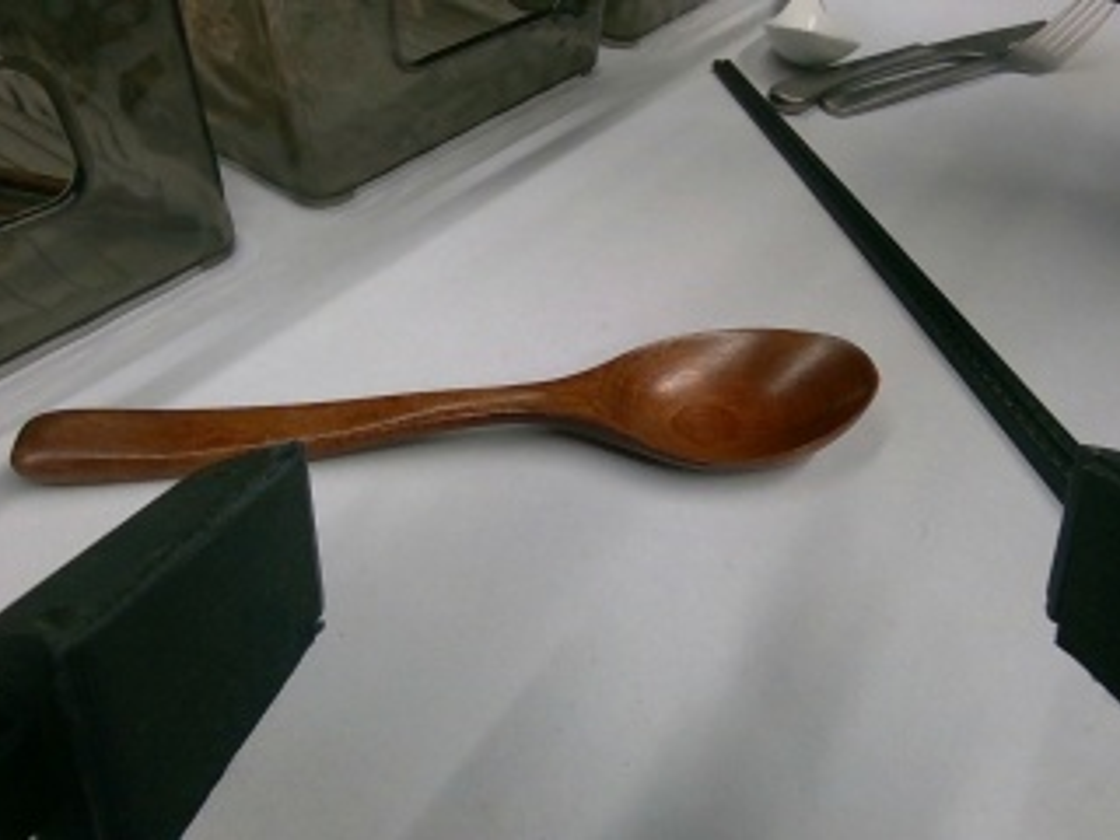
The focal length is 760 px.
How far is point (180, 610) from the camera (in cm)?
6.2
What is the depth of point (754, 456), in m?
0.17
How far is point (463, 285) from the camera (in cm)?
21.0
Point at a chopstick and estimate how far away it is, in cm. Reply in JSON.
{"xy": [890, 264], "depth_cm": 24.0}
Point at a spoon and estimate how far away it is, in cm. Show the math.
Position in the image: (453, 414)
Edges: (39, 415), (872, 397)
Size in pixels = √((872 − 39)² + (415 − 397)²) = 833 px
Actual size ≈ 17.9 cm
Distance from the camera = focal length × actual size / size in pixels = 760 × 17.9 / 833 = 16.3 cm
